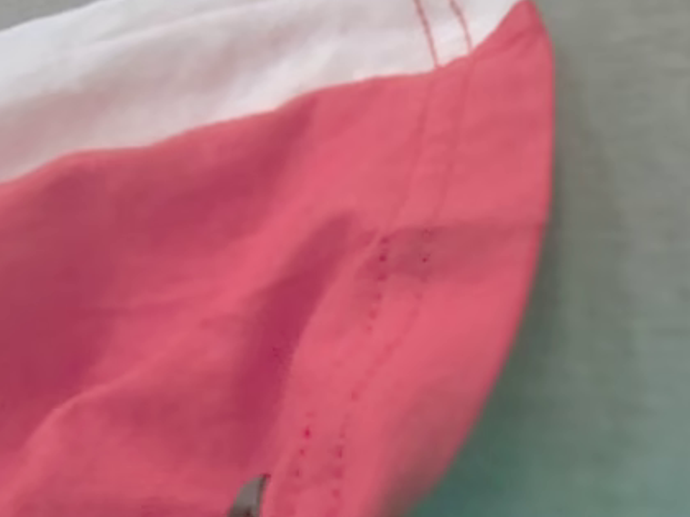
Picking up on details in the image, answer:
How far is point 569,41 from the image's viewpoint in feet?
0.492

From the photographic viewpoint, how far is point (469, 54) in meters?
0.149

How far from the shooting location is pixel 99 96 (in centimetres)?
15.7

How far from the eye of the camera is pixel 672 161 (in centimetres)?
12.6

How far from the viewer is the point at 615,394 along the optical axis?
0.102 meters

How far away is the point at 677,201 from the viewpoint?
12.1cm

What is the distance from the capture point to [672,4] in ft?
0.498

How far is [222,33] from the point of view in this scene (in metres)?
0.162
